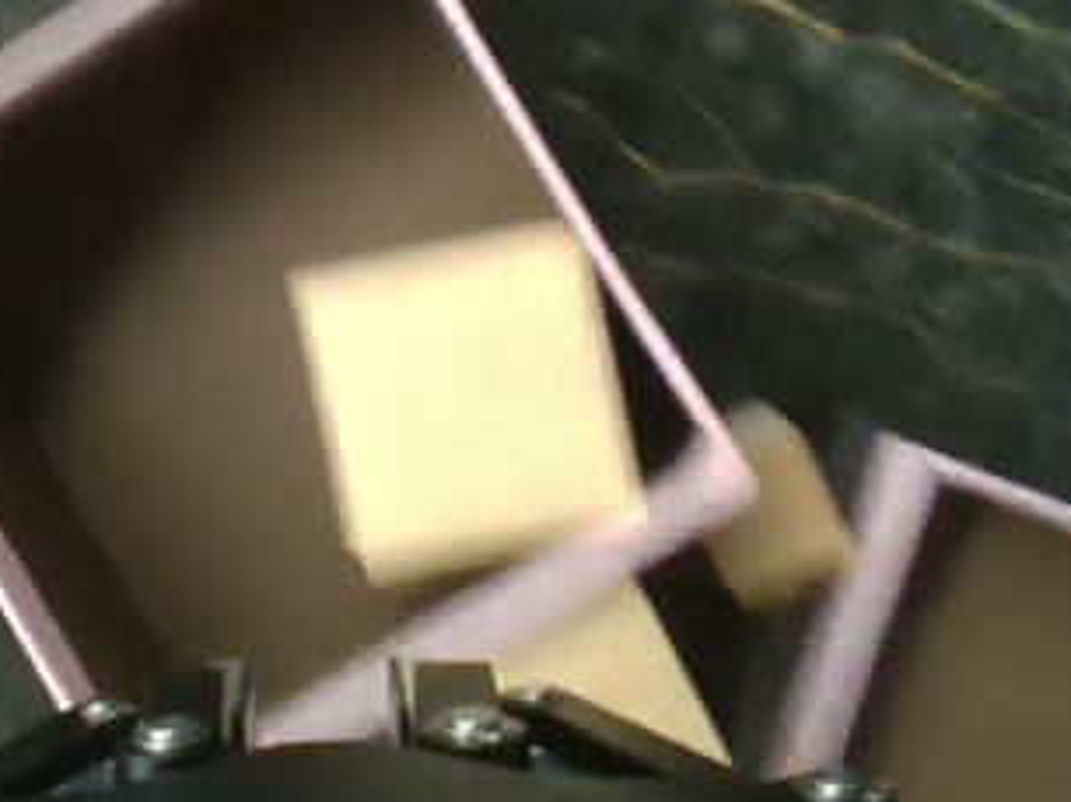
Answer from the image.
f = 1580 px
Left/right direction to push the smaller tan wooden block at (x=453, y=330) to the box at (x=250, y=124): left.
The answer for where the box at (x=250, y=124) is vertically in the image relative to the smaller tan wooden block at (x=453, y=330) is up.
